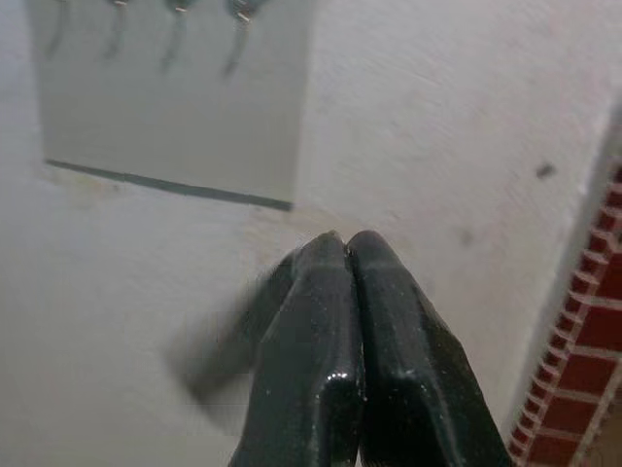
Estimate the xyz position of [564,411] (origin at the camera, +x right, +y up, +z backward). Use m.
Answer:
(0.244, -0.174, -0.377)

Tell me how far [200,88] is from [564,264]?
1.226ft

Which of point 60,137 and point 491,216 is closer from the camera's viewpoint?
point 491,216

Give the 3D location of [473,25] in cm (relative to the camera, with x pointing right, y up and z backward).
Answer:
(13.2, 16.3, -31.5)

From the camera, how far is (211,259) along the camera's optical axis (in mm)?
435

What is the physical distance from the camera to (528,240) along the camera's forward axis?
36.0 centimetres

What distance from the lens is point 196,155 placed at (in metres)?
0.396

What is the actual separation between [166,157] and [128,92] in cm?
7.0

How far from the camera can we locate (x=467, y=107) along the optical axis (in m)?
0.335

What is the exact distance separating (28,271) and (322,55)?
0.446 meters

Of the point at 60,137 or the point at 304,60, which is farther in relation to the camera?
the point at 60,137

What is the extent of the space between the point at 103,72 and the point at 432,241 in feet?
1.186

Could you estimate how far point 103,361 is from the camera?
20.52 inches

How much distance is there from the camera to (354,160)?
36.8 centimetres

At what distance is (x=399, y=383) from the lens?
0.057 m

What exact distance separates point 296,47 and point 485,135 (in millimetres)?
180

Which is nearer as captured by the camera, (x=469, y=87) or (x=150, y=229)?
(x=469, y=87)

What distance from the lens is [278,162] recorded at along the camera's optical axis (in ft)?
1.253

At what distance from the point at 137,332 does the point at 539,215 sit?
463 millimetres

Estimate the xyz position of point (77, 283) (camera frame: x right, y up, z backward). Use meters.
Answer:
(-0.286, -0.067, -0.488)

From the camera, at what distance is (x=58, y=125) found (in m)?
0.421
